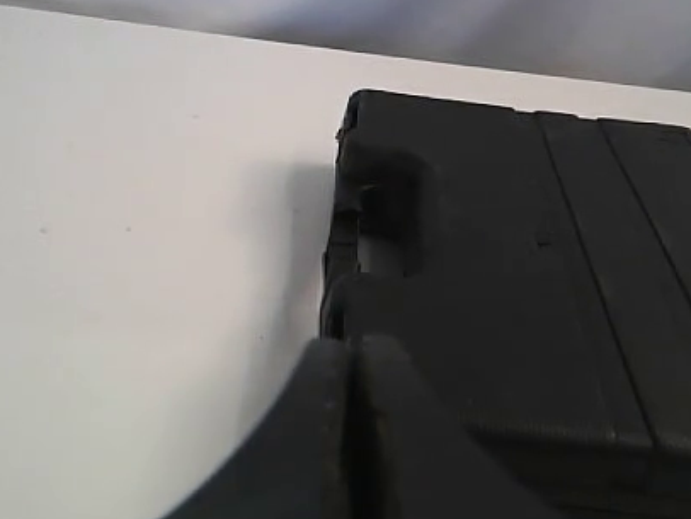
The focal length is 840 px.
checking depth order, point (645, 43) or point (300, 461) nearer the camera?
point (300, 461)
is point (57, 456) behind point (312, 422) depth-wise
yes
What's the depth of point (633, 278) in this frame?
around 35.5 centimetres
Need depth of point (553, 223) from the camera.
around 38.1 centimetres
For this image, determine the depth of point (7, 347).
around 37.3 centimetres
